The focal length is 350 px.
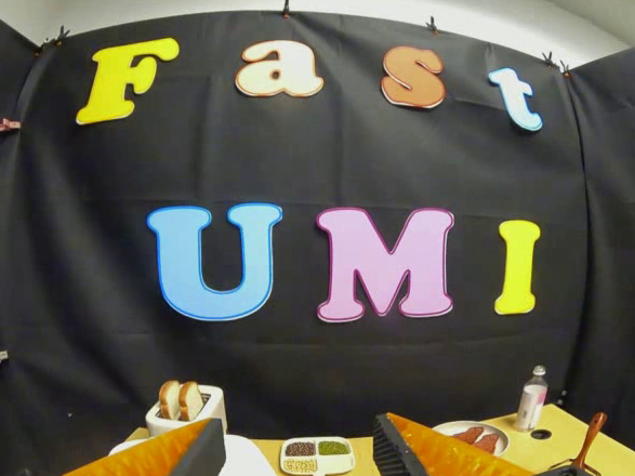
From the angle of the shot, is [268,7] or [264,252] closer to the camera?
[264,252]

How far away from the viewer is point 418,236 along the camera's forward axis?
85.4cm

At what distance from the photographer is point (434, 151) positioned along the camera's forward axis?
0.88m

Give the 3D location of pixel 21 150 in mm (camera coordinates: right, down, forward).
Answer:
(-888, -328, 732)

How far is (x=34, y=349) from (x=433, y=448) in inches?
40.16

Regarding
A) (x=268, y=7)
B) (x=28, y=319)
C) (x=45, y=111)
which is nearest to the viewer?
(x=28, y=319)

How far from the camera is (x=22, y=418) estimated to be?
567 mm

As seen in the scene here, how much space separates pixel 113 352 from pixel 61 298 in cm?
21.9

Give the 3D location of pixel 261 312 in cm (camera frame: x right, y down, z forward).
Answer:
(-13.2, 19.8, 78.7)

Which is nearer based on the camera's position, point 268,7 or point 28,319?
point 28,319

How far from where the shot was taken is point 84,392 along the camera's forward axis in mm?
685

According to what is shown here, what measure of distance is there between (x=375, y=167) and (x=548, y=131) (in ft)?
2.29

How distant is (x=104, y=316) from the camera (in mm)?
729

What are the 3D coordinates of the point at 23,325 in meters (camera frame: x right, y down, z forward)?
(-0.801, 0.254, 0.660)

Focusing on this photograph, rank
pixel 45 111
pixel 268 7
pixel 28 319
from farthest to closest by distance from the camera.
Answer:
1. pixel 268 7
2. pixel 45 111
3. pixel 28 319

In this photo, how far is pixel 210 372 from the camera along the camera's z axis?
751 millimetres

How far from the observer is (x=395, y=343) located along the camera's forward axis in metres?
0.81

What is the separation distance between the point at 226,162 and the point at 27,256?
0.64 meters

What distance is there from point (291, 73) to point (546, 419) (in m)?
1.30

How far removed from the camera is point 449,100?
91.8cm

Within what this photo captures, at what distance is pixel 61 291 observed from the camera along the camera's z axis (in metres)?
0.71

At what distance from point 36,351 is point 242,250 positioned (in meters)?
0.68
